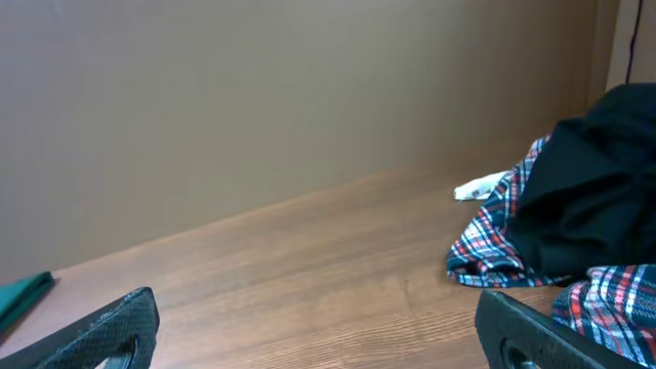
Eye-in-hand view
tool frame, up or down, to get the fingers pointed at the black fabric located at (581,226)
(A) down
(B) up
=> (A) down
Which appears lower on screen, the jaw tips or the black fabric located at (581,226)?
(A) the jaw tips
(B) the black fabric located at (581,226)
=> (A) the jaw tips
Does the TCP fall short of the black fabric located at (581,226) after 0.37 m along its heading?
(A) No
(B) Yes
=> (A) No
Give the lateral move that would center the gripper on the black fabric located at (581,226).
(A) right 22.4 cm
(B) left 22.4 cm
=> (A) right 22.4 cm
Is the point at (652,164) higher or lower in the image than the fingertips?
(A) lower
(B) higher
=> (B) higher
